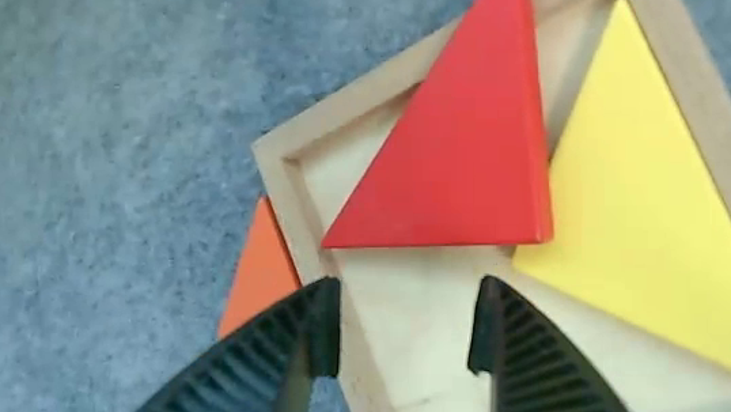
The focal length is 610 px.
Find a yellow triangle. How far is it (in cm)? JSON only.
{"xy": [650, 222], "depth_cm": 14.2}
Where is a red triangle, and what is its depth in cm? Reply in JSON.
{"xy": [458, 152], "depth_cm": 15.1}
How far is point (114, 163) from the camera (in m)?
0.231
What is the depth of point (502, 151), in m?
0.145
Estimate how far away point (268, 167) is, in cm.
18.9
